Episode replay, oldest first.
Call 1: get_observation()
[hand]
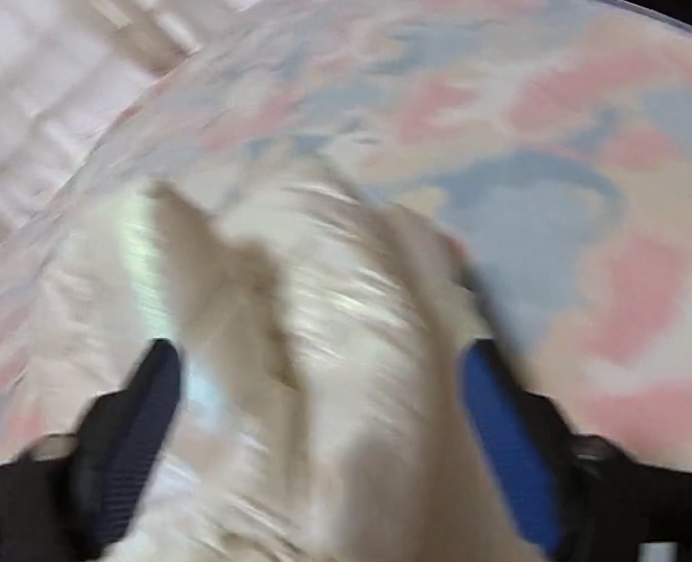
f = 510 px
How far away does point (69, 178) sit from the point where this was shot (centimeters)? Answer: 139.6 cm
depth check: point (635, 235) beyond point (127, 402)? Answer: Yes
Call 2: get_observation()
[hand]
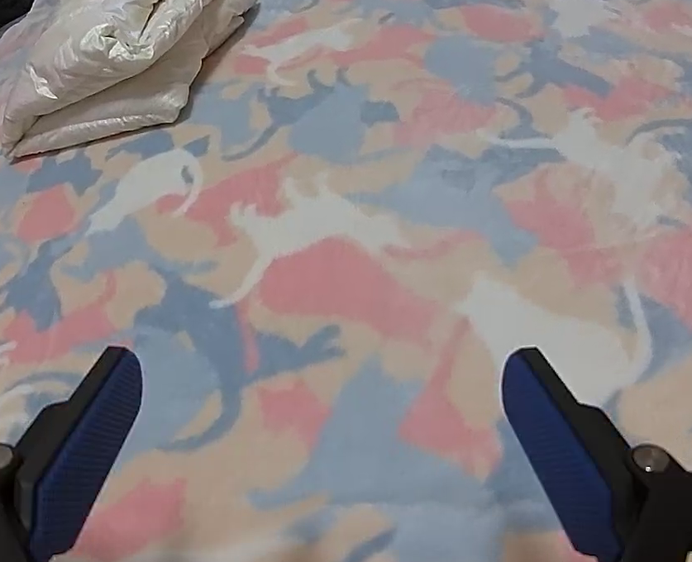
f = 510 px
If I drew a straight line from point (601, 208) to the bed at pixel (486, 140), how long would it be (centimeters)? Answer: 9.1 cm
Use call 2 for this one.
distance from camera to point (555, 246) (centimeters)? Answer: 25.6 cm
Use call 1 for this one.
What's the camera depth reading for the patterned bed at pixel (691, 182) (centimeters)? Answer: 25.9 cm
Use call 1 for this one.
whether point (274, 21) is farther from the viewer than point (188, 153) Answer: Yes
